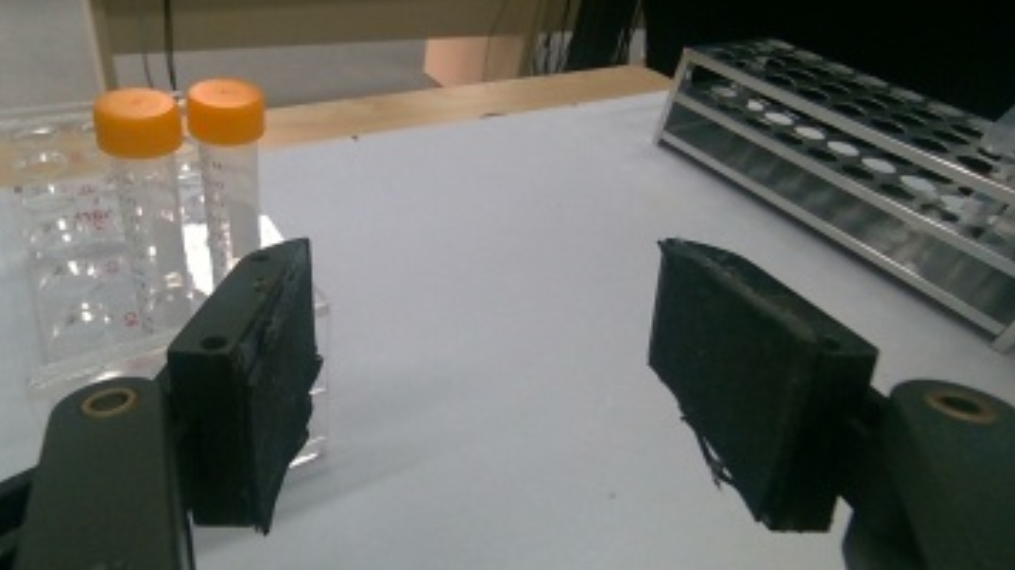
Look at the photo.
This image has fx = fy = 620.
Input: Of the orange cap at (225, 97) and the metal rack, which one is farther from the camera?
Output: The metal rack.
Input: Edge to edge, how wide is the orange cap at (225, 97)?
Output: 0.8 inches.
Input: What distance separates the metal rack at (849, 151) from the orange cap at (225, 97)?
Output: 15.0 inches.
